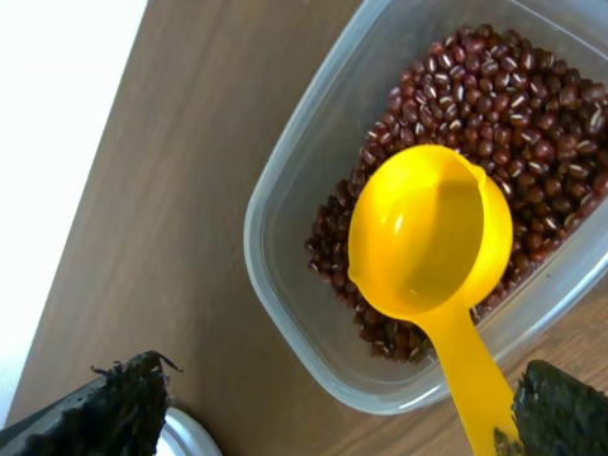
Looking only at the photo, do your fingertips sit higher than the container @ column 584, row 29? No
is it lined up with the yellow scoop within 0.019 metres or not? No
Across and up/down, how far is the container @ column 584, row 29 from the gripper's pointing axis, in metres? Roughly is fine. right: 0.06, up: 0.07
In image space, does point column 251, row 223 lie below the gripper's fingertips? No
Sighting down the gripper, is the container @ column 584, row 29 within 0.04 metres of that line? No
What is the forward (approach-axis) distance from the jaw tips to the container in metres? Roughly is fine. 0.05
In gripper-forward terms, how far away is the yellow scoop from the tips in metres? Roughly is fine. 0.08
